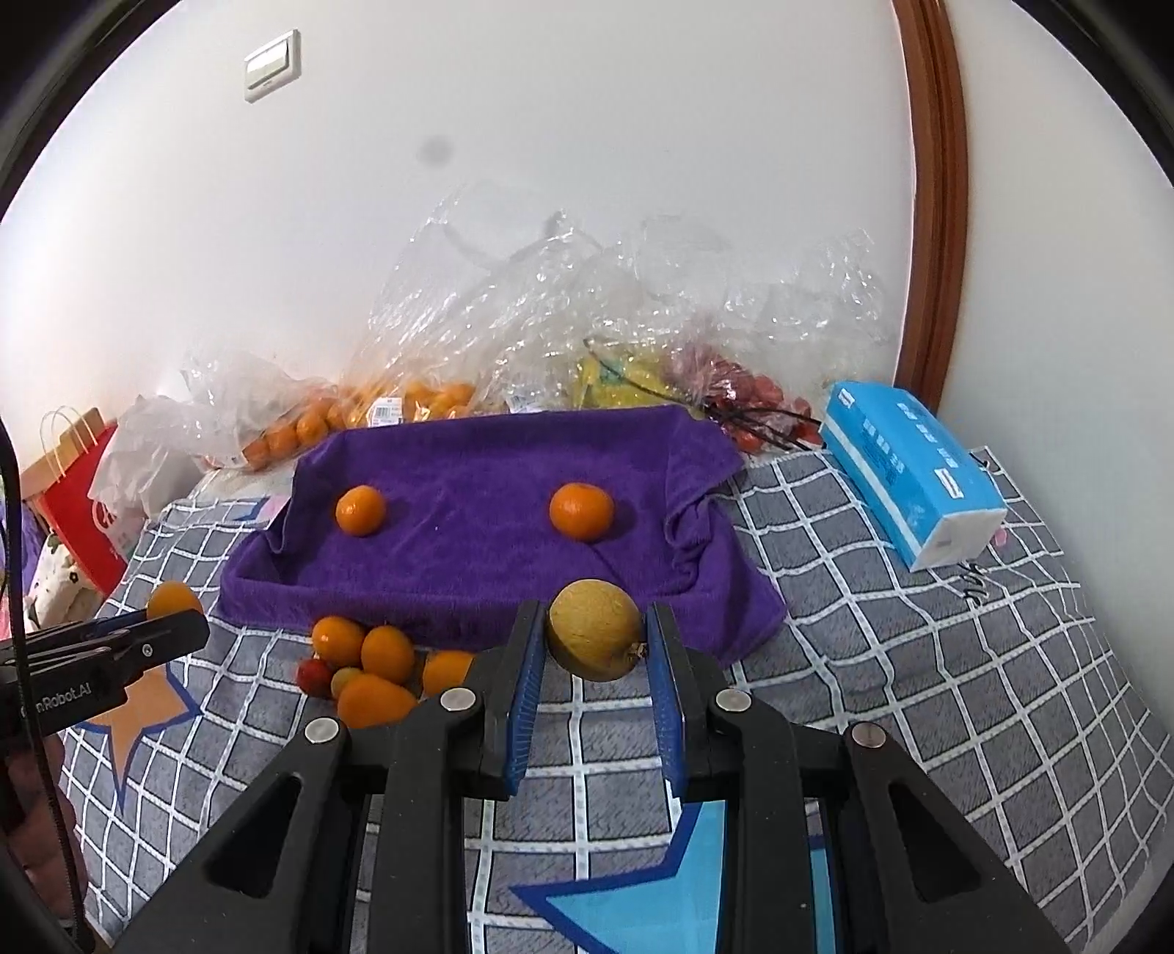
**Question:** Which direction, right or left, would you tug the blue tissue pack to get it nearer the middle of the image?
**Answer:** Left.

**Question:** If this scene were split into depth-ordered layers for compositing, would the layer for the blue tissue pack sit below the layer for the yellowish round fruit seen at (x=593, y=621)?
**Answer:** Yes.

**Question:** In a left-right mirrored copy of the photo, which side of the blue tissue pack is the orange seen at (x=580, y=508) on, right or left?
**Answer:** Right.

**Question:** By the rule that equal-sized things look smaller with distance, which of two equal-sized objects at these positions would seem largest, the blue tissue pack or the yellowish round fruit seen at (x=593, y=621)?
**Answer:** The yellowish round fruit.

